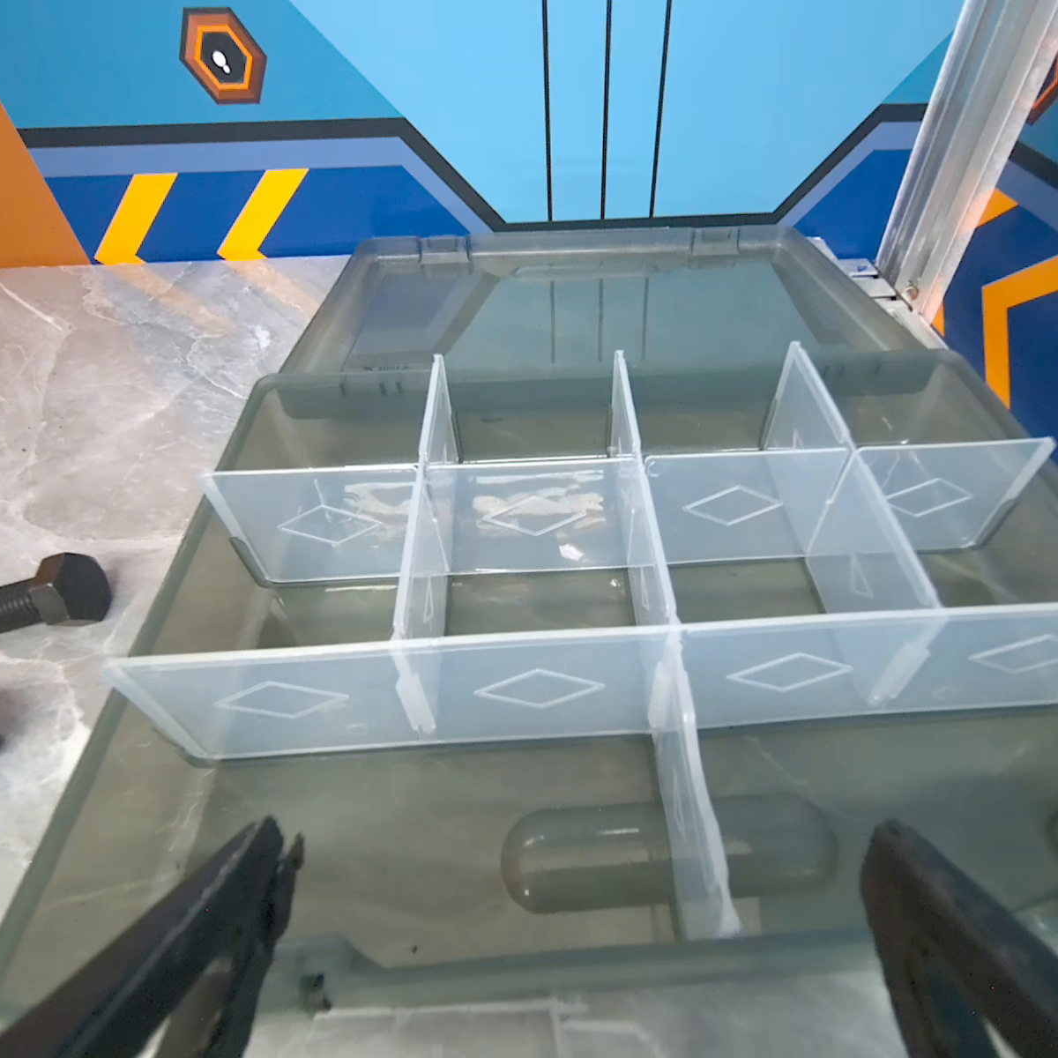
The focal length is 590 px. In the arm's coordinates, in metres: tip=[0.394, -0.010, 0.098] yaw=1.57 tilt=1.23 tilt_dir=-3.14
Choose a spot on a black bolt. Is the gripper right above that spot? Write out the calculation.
Black bolt: at (66, 592)
Spot straight below the gripper: (570, 959)
Offset right in the image ≈ -0.179 m
Offset up in the image ≈ 0.100 m
Image right, in the arm's axes = (cos(yaw), sin(yaw)) = (cos(1.57), sin(1.57)) = (0.001, 1.000)
Image up, in the arm's axes = (-sin(yaw), cos(yaw)) = (-1.000, 0.001)
Move = offset right × image right + offset up × image up = -0.179 × (0.001, 1.000) + 0.100 × (-1.000, 0.001) = (-0.100, -0.179) m
Goal = tip + move = (0.394, -0.010) + (-0.100, -0.179) = (0.294, -0.189) m
Length of the move = √((-0.100)² + (-0.179)²) = 0.205 m
Lined up (within 0.02 m)? 0.205 ≥ 0.02, so no
